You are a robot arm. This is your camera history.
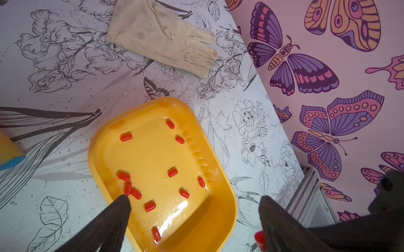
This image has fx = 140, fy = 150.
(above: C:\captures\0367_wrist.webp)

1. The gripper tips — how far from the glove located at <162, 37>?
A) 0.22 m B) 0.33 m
B
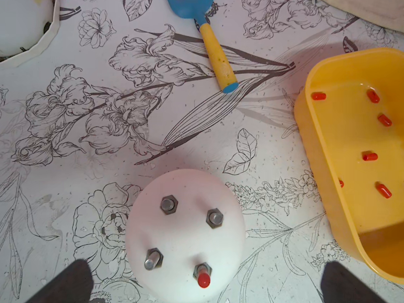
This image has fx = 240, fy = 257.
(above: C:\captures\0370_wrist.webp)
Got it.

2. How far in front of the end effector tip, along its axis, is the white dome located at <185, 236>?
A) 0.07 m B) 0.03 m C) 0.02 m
A
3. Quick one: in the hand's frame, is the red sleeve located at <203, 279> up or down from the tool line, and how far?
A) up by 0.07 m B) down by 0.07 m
B
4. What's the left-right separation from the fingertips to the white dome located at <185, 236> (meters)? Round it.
Left by 0.02 m
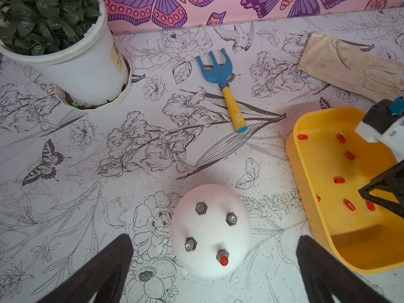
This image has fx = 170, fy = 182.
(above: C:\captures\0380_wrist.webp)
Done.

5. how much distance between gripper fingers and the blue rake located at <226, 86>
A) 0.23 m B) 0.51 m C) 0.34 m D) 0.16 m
C
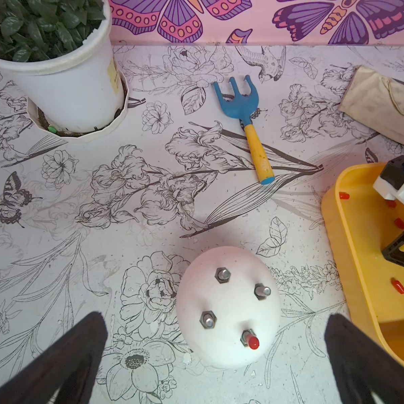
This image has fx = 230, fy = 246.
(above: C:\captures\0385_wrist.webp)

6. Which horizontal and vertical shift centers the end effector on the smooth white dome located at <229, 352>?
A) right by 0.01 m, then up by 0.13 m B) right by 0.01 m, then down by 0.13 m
B
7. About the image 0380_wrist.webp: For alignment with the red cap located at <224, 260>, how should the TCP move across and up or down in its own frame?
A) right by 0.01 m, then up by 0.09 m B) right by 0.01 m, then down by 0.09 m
B
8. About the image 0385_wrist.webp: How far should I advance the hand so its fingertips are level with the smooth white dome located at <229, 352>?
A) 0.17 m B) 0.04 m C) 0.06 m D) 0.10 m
C
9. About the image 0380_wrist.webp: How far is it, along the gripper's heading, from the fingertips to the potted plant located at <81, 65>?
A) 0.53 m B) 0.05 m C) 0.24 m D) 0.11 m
C
